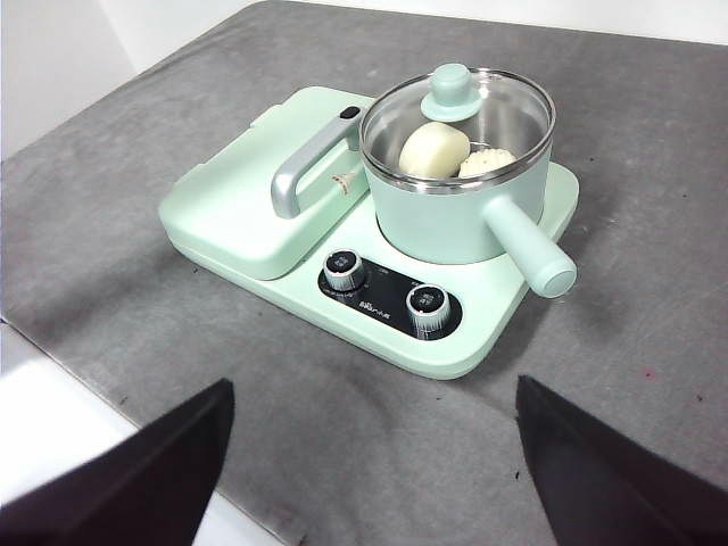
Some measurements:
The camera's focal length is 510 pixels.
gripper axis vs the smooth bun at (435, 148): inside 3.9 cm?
No

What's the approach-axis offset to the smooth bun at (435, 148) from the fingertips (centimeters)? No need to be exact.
34

